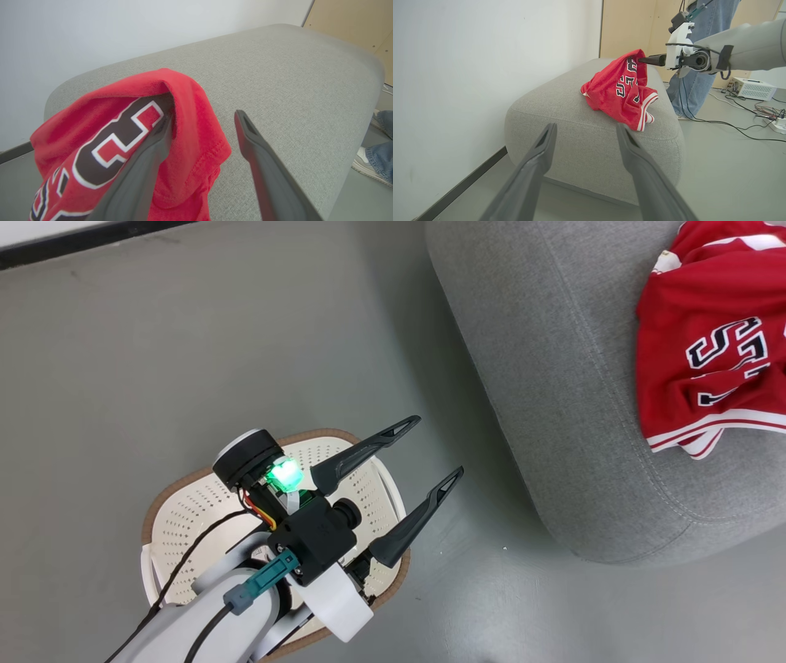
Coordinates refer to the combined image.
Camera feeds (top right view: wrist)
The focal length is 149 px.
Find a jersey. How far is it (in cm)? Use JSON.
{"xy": [614, 95], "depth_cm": 36.6}
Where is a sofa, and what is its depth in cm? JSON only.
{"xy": [583, 153], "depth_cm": 40.5}
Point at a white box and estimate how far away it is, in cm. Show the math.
Position in the image: (752, 87)
Endpoints: (750, 99), (753, 79)
Size in pixels = sqrt((753 - 750)**2 + (99 - 79)**2) = 20 px
Real size ~ 20.7 cm
Depth = focal length * real size / size in pixels = 149 * 20.7 / 20 = 154.2 cm
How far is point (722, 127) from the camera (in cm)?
104.5
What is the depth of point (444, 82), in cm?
44.1
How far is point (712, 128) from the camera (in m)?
1.02
